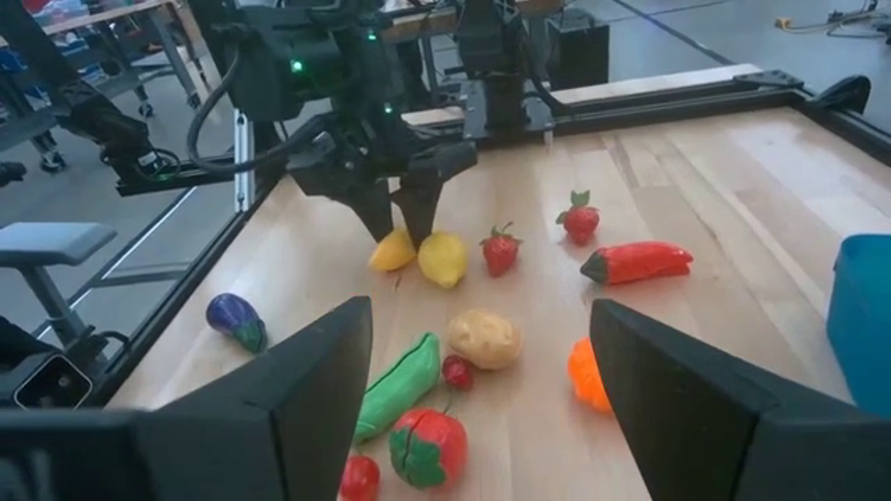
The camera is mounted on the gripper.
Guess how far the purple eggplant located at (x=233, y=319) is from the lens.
Approx. 15.2 inches.
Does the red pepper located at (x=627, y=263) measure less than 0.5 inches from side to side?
No.
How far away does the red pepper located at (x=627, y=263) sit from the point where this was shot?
Approx. 14.2 inches.
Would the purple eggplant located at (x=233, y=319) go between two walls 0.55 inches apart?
No.
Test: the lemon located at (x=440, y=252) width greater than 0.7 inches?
Yes.
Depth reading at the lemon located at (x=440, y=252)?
Approx. 16.1 inches.
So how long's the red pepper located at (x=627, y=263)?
Approx. 3.5 inches.
